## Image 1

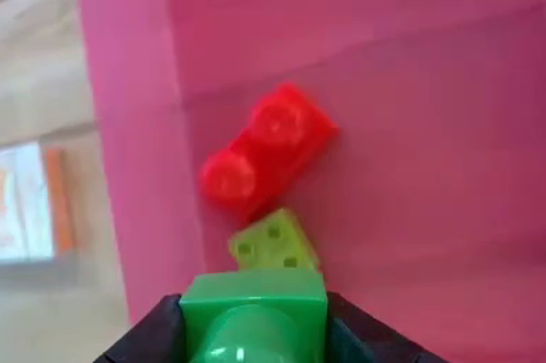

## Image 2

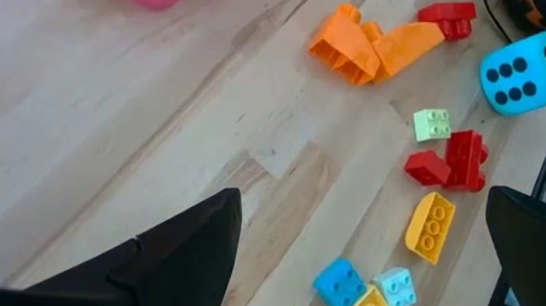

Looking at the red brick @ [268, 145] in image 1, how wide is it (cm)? 3.6
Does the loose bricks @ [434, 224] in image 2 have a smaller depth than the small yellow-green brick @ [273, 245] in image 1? No
